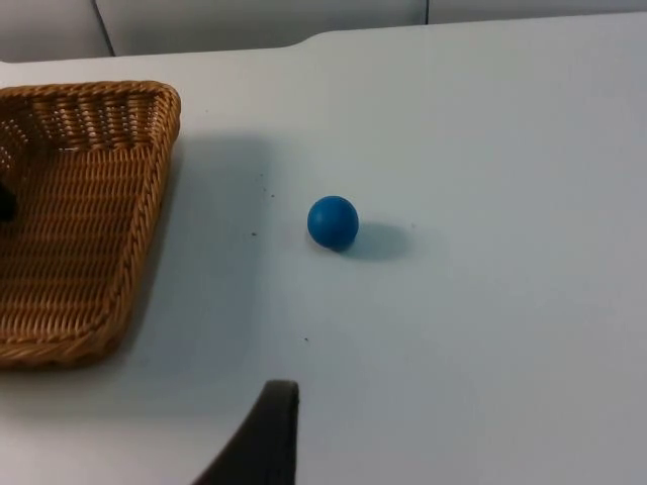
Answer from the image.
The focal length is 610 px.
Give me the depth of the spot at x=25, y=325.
17.9in
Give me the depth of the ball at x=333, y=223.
18.3in
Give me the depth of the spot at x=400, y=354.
16.7in
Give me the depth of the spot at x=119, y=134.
22.8in
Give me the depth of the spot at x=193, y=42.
29.5in
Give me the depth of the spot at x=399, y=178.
21.3in
